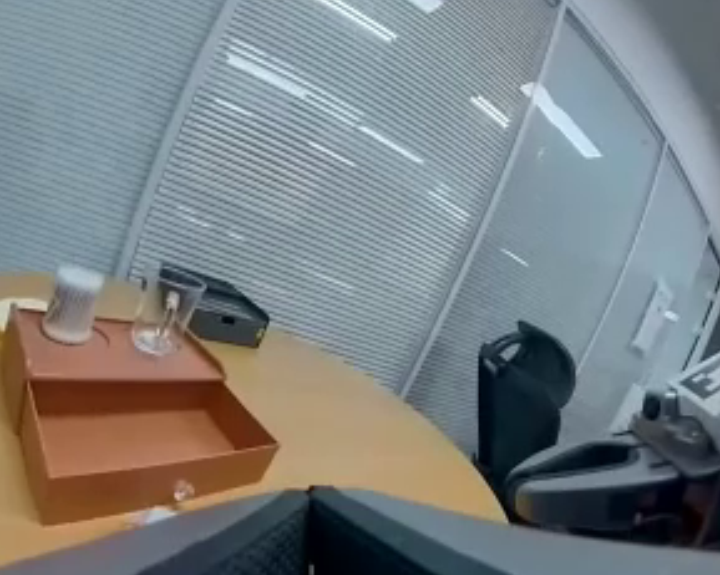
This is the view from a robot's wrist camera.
<question>What's the camera's distance to the spot at pixel (606, 90)?</question>
<answer>1.54 m</answer>
<question>Compute the depth of the spot at pixel (437, 70) in camera coordinates.</question>
<answer>1.19 m</answer>
<question>which one is more distant the spot at pixel (499, 16) or the spot at pixel (148, 327)</question>
<answer>The spot at pixel (499, 16)</answer>
<question>Work out how far the spot at pixel (449, 344) is from the camera's viewpoint.</question>
<answer>1.50 m</answer>
<question>Could you estimate how far the spot at pixel (105, 294) is from the camera?</question>
<answer>0.69 m</answer>
<question>Depth to the spot at pixel (432, 297), please.</question>
<answer>1.41 m</answer>
